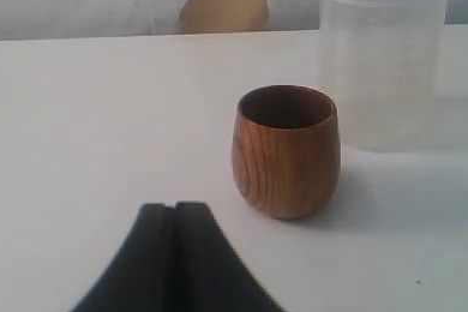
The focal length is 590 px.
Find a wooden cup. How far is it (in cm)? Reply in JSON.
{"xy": [286, 151], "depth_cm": 38.4}
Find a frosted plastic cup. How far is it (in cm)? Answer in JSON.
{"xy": [382, 51], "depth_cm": 46.3}
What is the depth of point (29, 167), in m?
0.500
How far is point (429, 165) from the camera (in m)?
0.472
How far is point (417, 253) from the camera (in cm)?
38.3
